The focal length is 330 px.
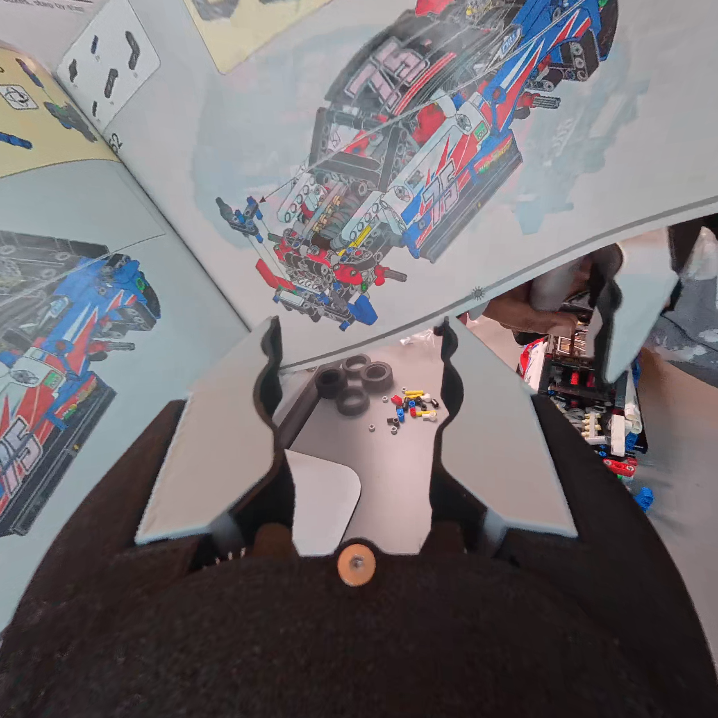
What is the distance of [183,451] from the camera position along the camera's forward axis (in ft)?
0.251

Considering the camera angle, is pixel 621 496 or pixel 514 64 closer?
pixel 621 496

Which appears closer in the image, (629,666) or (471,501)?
(629,666)

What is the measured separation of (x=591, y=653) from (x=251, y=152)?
0.190 metres

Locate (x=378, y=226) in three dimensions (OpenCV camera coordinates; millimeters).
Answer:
(9, -58, 144)

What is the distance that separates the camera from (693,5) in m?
0.092

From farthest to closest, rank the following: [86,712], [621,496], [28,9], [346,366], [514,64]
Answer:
[346,366] → [28,9] → [514,64] → [621,496] → [86,712]

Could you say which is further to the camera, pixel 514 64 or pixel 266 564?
pixel 514 64

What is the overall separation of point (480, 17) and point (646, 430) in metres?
0.388

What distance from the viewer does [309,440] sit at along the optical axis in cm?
39.6

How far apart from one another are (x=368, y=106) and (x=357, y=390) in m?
0.331

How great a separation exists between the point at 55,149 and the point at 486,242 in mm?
192

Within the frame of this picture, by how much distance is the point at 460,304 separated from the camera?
0.143 meters

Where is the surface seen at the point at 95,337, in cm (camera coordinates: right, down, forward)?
(-11.3, -1.0, 14.7)

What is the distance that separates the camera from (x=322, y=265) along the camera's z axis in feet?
0.523

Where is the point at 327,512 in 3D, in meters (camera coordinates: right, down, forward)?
(-0.029, 0.146, 0.319)

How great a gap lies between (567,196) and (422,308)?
7.1 centimetres

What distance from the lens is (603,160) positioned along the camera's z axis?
0.384ft

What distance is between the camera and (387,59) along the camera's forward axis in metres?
0.123

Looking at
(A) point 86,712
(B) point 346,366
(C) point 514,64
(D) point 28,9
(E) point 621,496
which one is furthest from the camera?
(B) point 346,366

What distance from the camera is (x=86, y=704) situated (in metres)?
0.041

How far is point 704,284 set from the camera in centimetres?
21.7

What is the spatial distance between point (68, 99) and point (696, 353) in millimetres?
427
